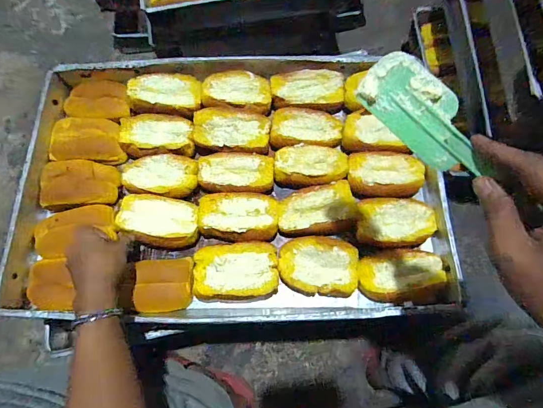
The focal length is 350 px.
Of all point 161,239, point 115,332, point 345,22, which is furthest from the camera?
point 345,22

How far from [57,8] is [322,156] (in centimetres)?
94.9

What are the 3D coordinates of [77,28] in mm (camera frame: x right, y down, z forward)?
(-573, -517, 1034)

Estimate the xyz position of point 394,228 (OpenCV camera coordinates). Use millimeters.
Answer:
(178, 36, 507)

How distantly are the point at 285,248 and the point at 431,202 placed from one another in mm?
244

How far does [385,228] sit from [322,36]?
0.543 metres

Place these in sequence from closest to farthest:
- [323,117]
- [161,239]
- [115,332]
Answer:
[115,332], [161,239], [323,117]

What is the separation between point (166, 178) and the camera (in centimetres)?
55.1

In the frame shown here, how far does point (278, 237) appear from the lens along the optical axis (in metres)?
0.549

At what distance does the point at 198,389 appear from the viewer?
53.7 centimetres

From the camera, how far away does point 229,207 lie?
20.62 inches

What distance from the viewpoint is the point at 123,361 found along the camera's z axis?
383 millimetres

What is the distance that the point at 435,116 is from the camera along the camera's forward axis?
258 mm

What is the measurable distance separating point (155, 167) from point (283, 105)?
23.1cm

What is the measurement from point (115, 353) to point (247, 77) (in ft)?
1.478

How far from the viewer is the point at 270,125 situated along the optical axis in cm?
56.4

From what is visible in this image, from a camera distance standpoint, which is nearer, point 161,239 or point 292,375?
point 161,239

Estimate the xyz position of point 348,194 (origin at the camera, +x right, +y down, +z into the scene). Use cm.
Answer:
(11.6, -1.5, 52.4)

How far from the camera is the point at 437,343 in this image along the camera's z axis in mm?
449

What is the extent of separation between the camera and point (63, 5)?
100.1 centimetres

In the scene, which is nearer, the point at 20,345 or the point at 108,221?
the point at 108,221

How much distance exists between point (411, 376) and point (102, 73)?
2.258 ft
